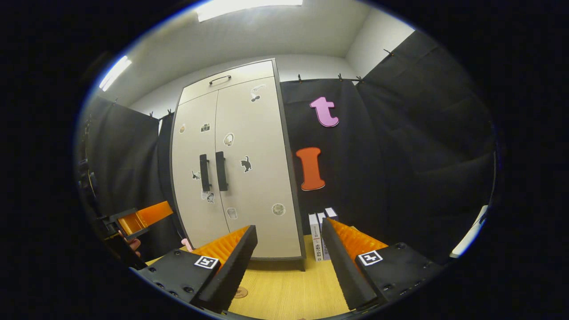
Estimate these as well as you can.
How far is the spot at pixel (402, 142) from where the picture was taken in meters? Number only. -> 0.67
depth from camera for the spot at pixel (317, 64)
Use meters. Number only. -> 1.52
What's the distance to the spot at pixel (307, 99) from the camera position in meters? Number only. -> 0.95
